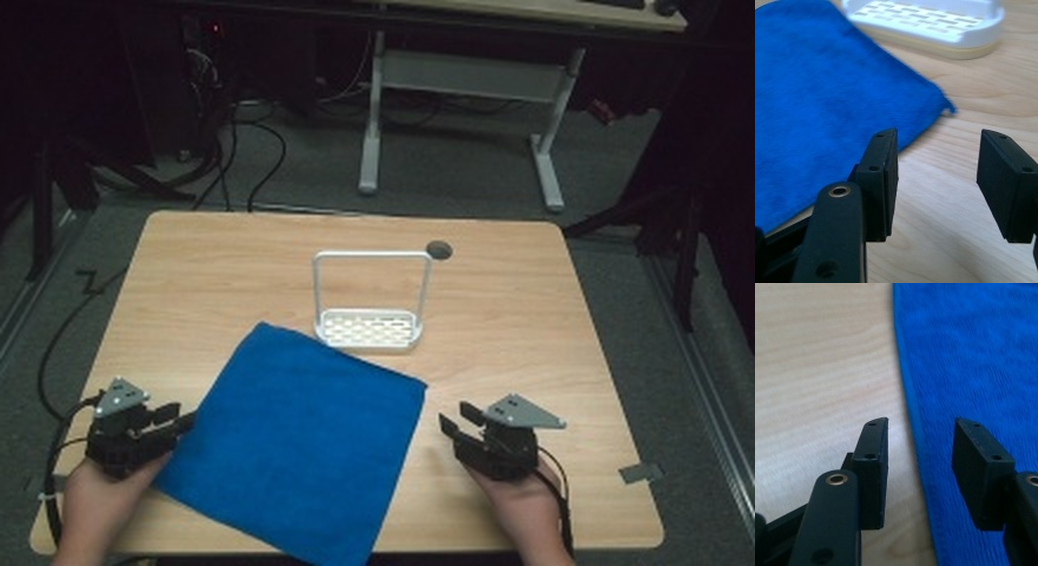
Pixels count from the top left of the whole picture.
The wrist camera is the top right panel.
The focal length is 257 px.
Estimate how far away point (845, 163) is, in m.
0.161
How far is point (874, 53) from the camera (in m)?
0.230
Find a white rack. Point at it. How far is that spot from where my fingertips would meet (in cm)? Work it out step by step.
Where the fingertips would meet: at (937, 156), depth ~ 11.2 cm
White rack: at (933, 22), depth ~ 24.4 cm
Forward = object depth - fingertip depth = 24.4 - 11.2 = 13.2 cm
Right of the fingertips ~ 0.7 cm
Down from the fingertips ~ -11.9 cm
Straight-line distance = sqrt(forward**2 + right**2 + down**2) = sqrt(13.2**2 + 0.7**2 + (-11.9)**2) = 17.8 cm
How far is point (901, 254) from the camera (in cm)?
12.8
